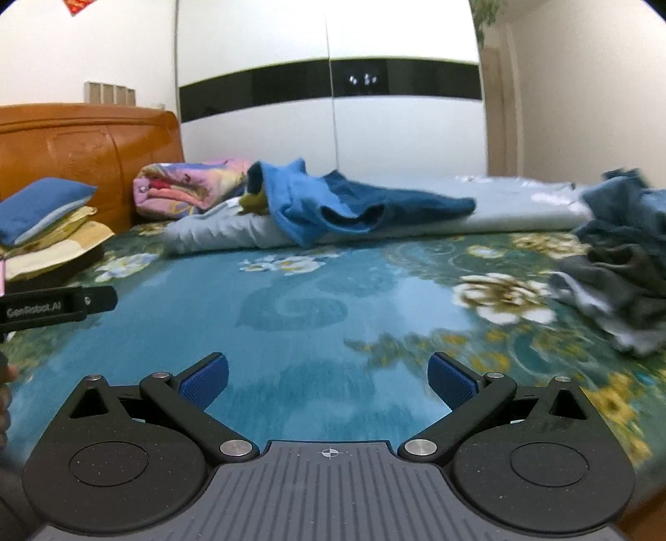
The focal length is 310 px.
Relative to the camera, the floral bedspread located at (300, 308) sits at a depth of 42 cm.
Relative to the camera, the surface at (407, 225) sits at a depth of 63 cm.
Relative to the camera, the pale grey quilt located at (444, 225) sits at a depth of 65 cm.
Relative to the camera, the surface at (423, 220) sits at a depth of 63 cm.
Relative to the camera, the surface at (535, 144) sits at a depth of 249 cm.
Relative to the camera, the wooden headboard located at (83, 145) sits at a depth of 82 cm.
